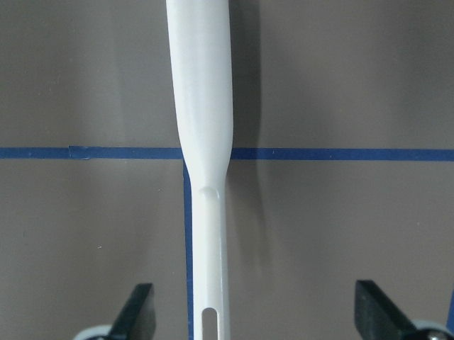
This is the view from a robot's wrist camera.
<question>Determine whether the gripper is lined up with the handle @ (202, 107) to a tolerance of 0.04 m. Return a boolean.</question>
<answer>false</answer>
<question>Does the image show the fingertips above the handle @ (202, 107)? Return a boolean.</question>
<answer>False.</answer>
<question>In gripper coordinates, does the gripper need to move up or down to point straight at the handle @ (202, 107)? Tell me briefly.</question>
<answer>It's up.</answer>
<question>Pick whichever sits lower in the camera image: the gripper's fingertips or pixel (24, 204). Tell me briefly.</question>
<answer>The gripper's fingertips are lower in the camera image.</answer>
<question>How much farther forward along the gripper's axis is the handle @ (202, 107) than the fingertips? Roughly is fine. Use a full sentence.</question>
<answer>Depth-wise, along the approach, the handle @ (202, 107) lies in front of the fingers by 0.06 m.</answer>
